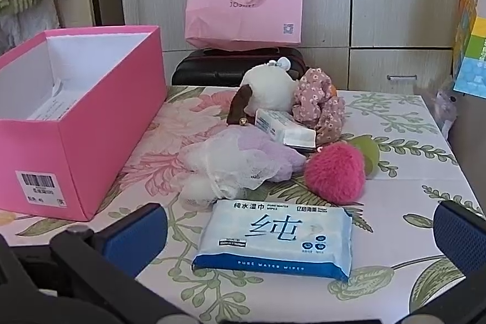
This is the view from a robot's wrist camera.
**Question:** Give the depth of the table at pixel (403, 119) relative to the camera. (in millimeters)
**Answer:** About 551 millimeters

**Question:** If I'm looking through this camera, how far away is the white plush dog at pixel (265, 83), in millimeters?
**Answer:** About 508 millimeters

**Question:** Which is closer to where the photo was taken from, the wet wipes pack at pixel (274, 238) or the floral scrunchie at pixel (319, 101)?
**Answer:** The wet wipes pack

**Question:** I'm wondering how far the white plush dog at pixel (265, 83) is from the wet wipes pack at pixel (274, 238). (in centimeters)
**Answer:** About 23.6 centimeters

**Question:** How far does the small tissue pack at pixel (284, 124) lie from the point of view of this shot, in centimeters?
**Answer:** About 45.4 centimeters

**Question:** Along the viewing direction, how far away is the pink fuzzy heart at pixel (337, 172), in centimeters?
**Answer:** About 37.1 centimeters

